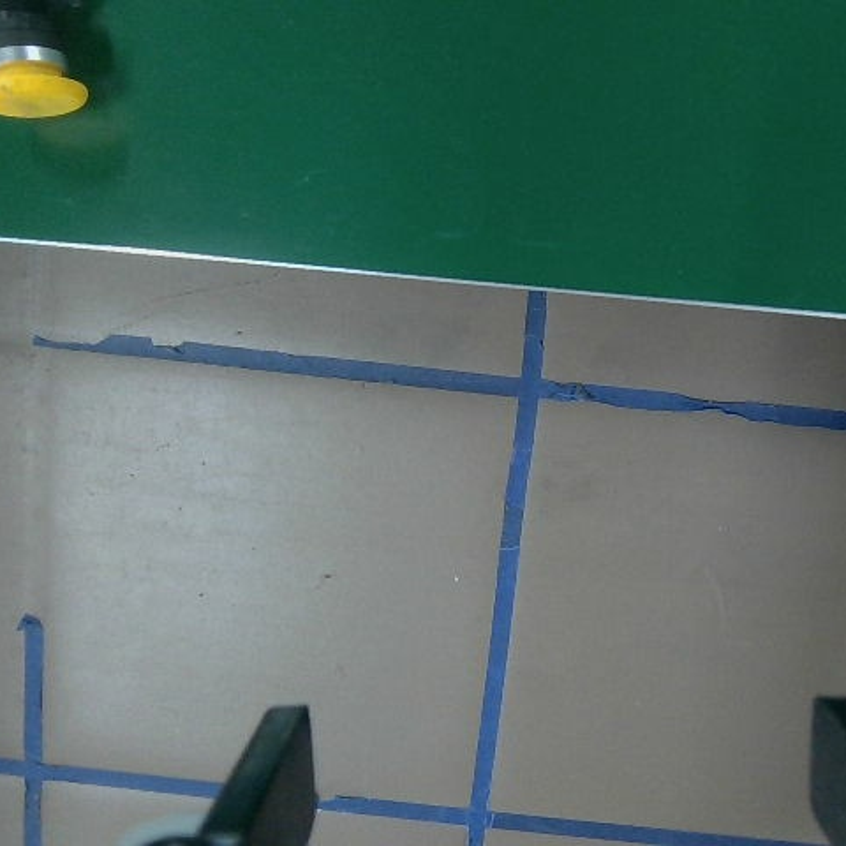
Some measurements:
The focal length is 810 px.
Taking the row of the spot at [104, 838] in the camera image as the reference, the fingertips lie above it.
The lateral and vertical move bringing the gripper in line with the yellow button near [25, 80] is 18.8 cm left and 17.3 cm up.
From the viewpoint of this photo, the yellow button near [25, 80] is 30.2 cm away.
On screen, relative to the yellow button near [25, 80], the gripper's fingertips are lower.
